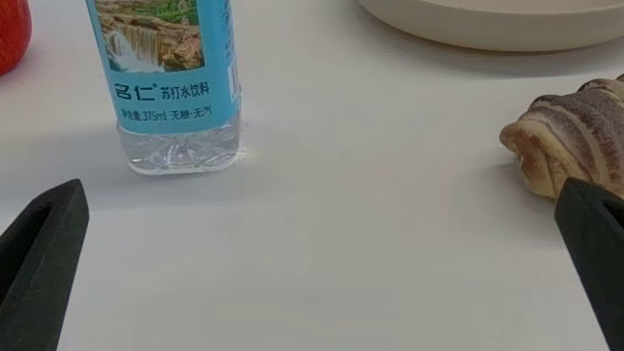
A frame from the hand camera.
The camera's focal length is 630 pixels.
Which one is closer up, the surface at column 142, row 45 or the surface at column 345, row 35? The surface at column 142, row 45.
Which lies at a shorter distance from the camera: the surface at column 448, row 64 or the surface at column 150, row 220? The surface at column 150, row 220.
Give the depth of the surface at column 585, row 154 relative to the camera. 24.5 centimetres.
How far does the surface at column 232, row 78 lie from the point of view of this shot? 28.4 centimetres.
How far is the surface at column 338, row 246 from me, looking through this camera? 25.4 centimetres.
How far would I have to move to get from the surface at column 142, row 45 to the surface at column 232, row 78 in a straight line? 4.5 centimetres.
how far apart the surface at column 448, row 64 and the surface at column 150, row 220 20.2 centimetres.
